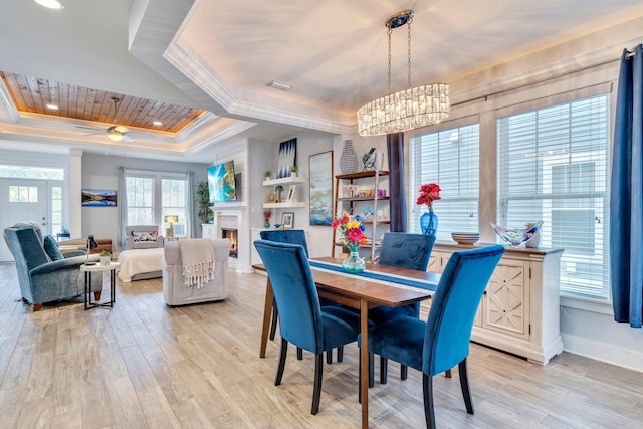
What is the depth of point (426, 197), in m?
3.26
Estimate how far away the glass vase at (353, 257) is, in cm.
259.8
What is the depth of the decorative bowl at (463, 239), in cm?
322.9
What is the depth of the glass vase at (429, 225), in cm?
332.4
